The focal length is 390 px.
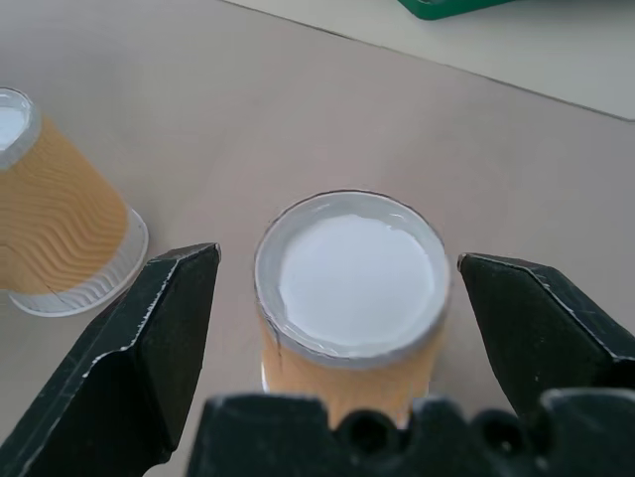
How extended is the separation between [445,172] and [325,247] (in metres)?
0.159

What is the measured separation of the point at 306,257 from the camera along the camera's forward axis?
11.0 cm

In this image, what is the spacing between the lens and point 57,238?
6.68 inches

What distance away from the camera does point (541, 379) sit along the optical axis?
0.230 ft

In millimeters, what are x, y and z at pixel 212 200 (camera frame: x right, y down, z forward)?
(-60, -23, 237)

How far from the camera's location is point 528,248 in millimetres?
204

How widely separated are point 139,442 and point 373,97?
278mm

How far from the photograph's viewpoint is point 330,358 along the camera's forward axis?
0.302ft

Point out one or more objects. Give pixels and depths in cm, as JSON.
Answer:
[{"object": "cup", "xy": [347, 287], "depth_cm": 10.4}]

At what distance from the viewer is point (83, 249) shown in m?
0.182

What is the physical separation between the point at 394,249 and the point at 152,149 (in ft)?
0.701

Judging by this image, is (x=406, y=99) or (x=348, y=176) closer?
(x=348, y=176)

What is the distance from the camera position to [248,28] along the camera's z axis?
1.192 ft

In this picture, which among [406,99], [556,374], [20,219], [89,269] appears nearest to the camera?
[556,374]

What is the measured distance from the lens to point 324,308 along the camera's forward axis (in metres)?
0.100

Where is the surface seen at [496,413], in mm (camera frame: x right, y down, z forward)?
(24, 22, 49)

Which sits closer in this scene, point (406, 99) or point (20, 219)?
point (20, 219)
